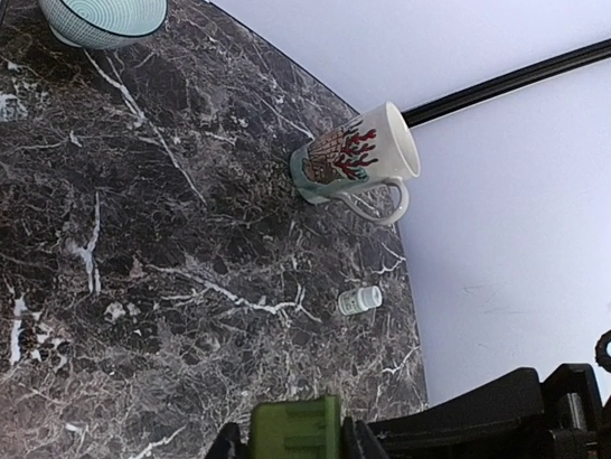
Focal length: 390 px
<question>Is the teal bowl at <99, 6> within a 10 inches straight-line reach from the fingertips of the gripper? Write 1 for yes and 0 for no.</question>
<answer>0</answer>
<question>What's the sideways direction that gets the gripper clear of the cream mug at <369, 153>?</question>
<answer>Left</answer>
<question>Is the cream mug at <369, 153> a place that the teal bowl at <99, 6> reaches by moving closer to the camera or farther from the camera?</question>
<answer>Farther</answer>
<question>Which is it in the photo: is the cream mug at <369, 153> up or down from the teal bowl at <99, 6>?</question>
<answer>Down</answer>
